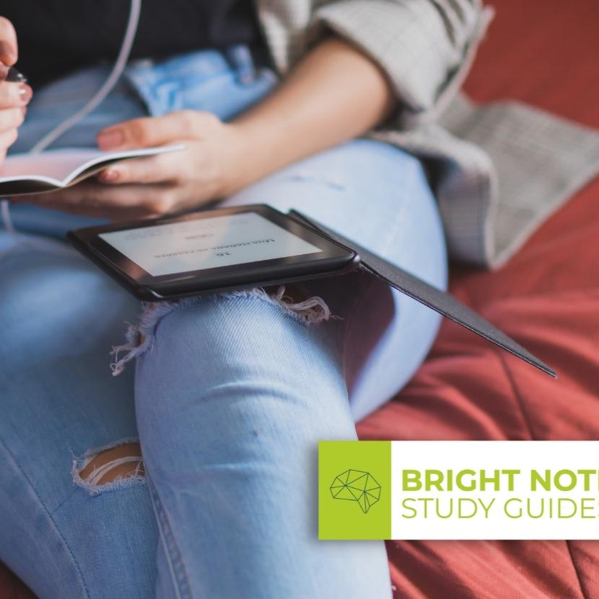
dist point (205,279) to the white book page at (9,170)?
179 mm.
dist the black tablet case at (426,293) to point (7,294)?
273 mm.
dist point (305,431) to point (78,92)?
380 mm.
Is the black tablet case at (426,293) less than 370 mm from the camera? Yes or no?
No.
